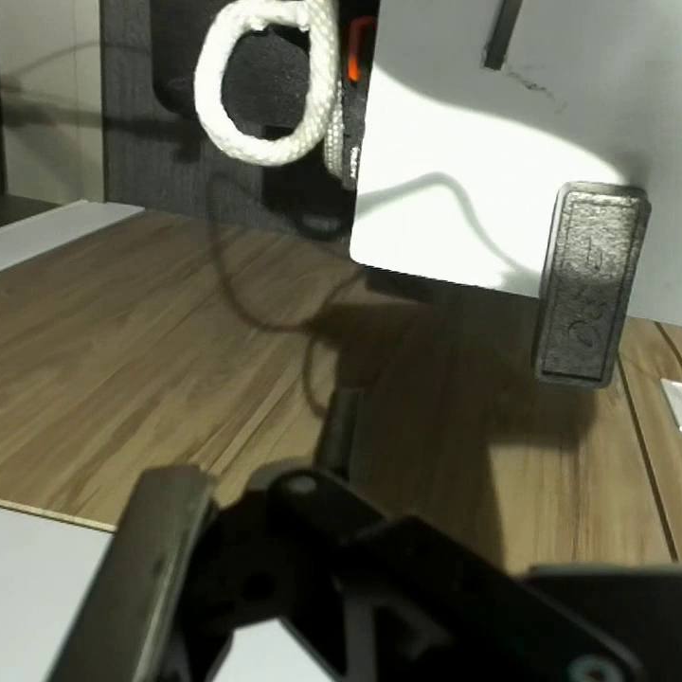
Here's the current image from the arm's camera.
Suppose the robot wants the white plate @ (453, 218) to leave its view as fast as possible. Should it rotate the camera left or right?
left
With columns numbered from the left edge, is the column shift that would bring the dark grey block @ (592, 283) to the centre negative or positive?
negative
